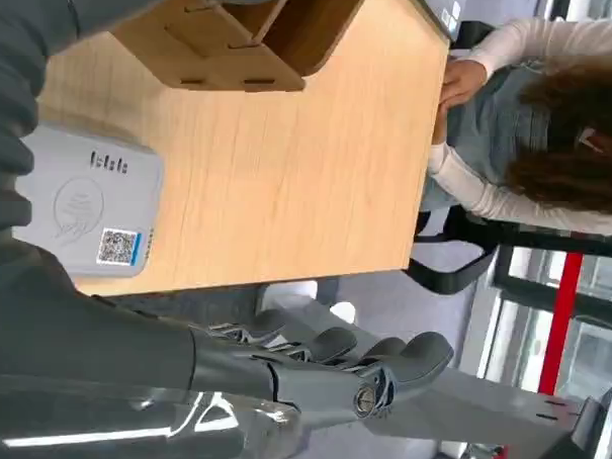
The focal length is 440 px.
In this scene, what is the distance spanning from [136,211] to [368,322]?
1.820m

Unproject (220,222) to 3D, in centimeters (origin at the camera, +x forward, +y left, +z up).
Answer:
(37.5, 7.2, 0.5)

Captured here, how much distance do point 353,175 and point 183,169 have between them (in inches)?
8.92

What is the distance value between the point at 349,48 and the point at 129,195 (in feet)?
0.959

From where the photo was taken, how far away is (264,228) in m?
0.416

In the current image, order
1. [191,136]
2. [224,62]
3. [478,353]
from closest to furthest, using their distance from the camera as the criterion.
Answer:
[224,62], [191,136], [478,353]

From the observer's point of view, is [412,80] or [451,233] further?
[451,233]

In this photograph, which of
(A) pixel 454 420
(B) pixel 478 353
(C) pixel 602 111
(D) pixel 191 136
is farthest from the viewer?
(B) pixel 478 353

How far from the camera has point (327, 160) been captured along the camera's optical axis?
470mm

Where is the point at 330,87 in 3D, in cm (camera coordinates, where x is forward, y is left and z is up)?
(45.2, -2.6, 14.6)

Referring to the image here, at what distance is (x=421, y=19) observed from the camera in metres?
0.552

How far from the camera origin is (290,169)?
1.408ft

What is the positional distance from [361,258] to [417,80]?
0.249 m

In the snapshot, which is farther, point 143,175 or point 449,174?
point 449,174

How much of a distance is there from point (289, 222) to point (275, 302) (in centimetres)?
108.0

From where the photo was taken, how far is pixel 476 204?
3.096ft

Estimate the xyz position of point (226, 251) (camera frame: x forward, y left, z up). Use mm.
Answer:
(386, 69, -19)

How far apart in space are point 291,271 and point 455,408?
0.821 meters

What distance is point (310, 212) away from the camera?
0.463 m

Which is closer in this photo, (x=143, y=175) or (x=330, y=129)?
(x=143, y=175)

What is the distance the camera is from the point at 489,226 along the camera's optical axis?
113.3cm

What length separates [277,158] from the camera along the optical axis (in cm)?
41.4

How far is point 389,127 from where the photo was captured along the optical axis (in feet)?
1.804
